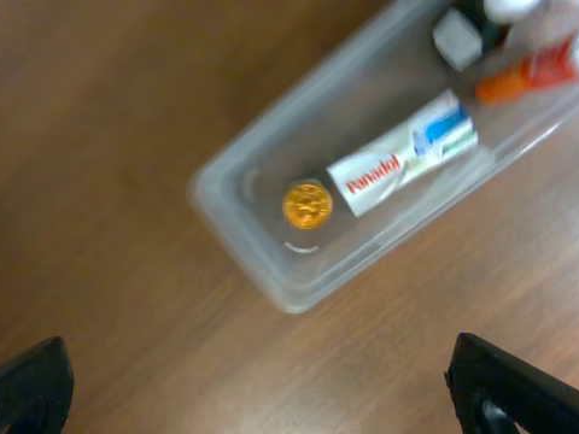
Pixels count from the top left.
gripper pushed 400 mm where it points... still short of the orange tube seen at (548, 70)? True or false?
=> false
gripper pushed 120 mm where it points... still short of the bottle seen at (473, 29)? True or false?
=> true
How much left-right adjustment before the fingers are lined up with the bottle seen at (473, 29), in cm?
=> right: 16.2 cm
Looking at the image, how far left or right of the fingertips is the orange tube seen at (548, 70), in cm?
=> right: 19.0 cm
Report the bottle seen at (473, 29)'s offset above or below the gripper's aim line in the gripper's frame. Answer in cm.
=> up: 7.1 cm
